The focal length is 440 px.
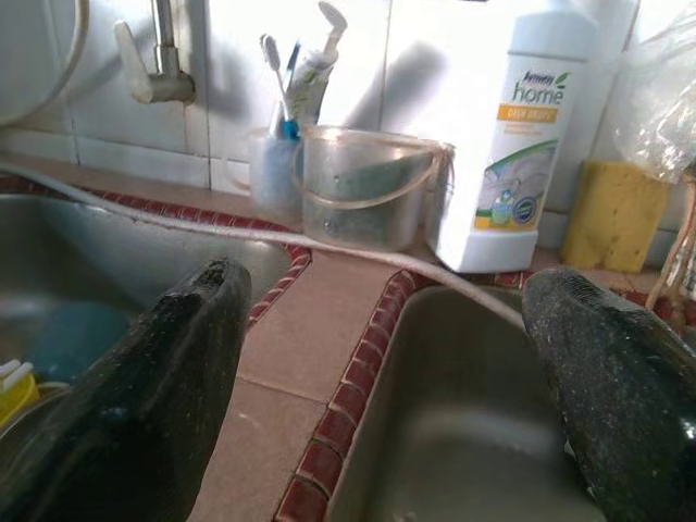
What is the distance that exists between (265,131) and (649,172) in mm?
316

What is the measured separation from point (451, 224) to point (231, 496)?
249 millimetres

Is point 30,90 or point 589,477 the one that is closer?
point 589,477

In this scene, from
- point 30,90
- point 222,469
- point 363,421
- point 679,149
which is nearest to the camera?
point 222,469

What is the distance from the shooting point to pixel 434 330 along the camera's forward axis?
357 mm

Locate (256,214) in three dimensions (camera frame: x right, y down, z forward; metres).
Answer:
(-0.091, -0.039, 0.430)

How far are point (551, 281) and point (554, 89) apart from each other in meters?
0.251

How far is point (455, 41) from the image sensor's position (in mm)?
379

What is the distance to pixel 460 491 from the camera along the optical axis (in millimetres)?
346

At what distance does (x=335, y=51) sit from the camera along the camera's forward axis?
1.119ft

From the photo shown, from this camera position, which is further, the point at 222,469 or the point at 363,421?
the point at 363,421

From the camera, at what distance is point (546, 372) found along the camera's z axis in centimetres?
9.3

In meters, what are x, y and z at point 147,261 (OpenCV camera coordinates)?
(-0.208, 0.007, 0.451)

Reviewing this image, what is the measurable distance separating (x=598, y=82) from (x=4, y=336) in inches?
24.73

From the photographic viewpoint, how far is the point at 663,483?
6.0cm

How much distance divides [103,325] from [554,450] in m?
0.415

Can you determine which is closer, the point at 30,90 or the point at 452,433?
the point at 452,433

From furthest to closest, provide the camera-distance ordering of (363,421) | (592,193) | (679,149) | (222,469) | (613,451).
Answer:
(592,193) → (679,149) → (363,421) → (222,469) → (613,451)

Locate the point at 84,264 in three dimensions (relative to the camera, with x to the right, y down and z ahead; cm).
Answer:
(-29.0, 1.1, 47.9)

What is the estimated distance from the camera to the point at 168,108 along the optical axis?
18.96 inches

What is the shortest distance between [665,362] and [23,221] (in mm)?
569

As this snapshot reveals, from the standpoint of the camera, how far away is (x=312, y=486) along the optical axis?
0.552 ft

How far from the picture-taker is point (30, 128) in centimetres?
54.2
